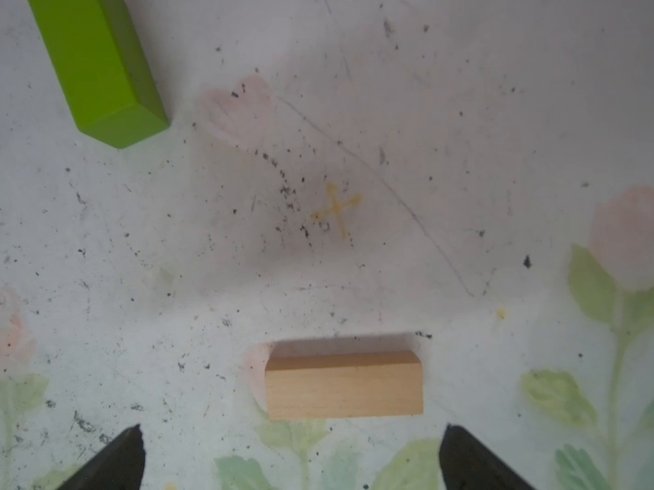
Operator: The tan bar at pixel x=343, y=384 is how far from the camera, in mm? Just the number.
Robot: 145
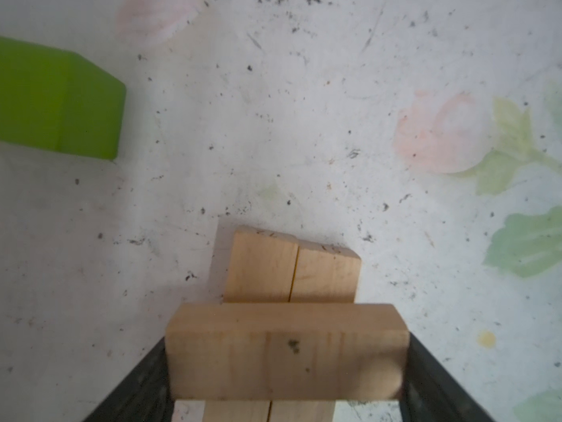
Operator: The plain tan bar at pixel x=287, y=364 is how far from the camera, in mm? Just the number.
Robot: 85
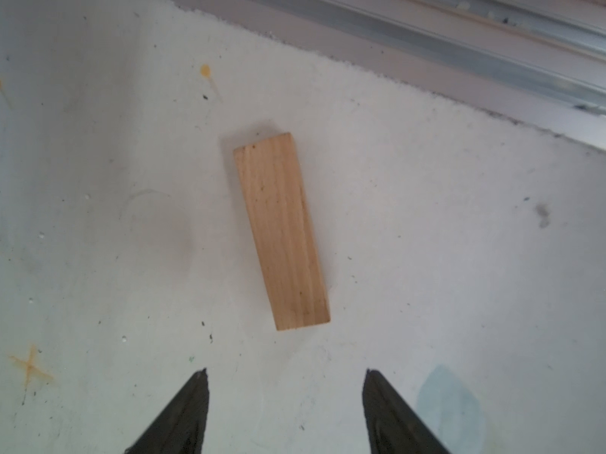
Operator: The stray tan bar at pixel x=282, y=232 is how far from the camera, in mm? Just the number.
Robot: 106
